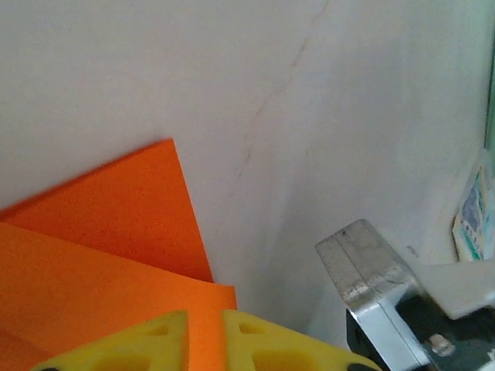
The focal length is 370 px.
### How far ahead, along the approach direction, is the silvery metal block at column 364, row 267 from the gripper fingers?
0.030m

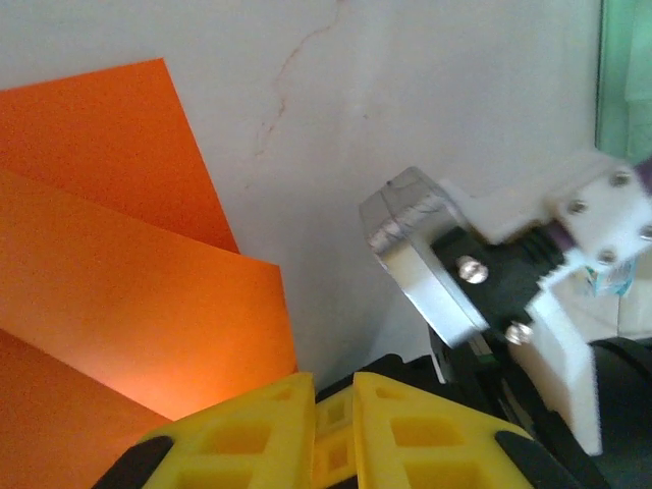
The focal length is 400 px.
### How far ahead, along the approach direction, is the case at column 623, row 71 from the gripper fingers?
0.342m

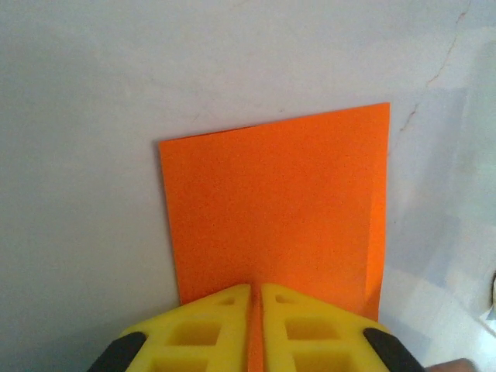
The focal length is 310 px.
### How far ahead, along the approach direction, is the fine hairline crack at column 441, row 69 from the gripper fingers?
0.085m

